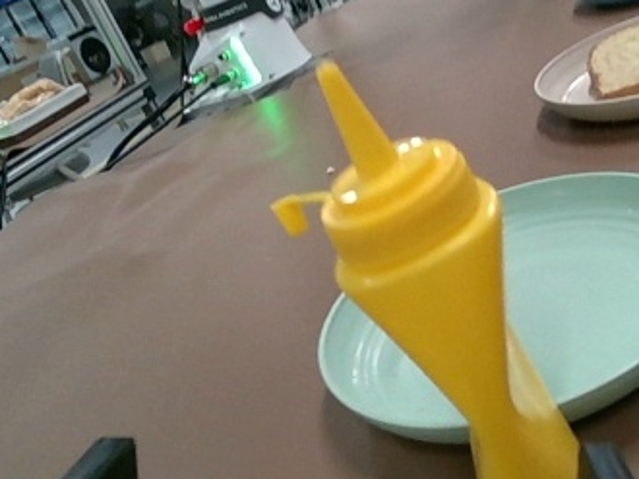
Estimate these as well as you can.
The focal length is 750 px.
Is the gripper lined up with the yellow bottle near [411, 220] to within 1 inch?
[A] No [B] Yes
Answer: [A]
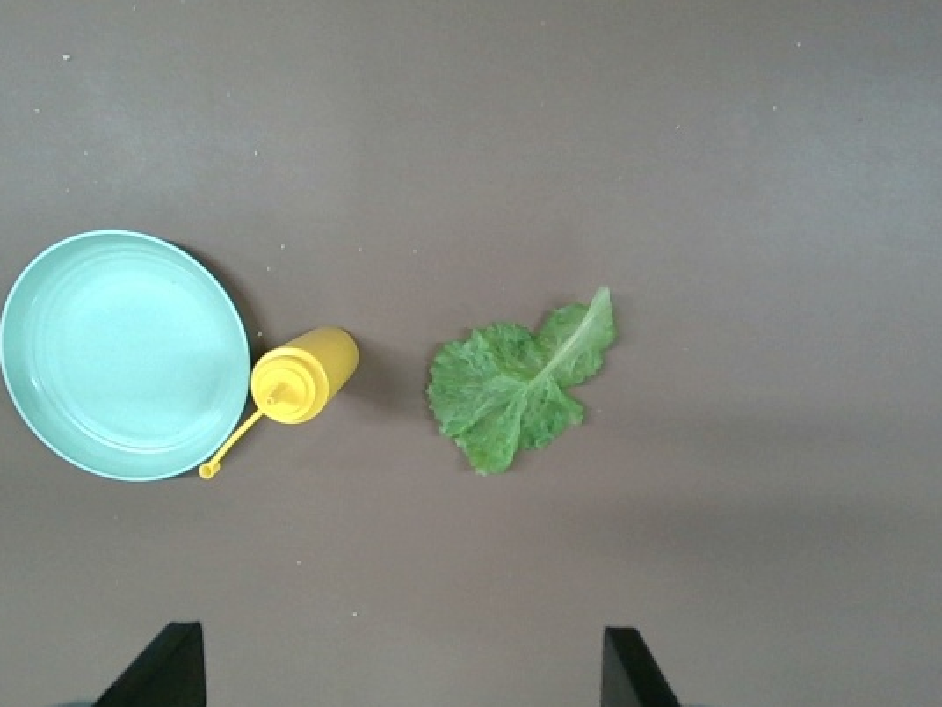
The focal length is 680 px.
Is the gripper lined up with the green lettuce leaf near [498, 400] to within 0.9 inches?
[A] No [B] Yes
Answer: [A]
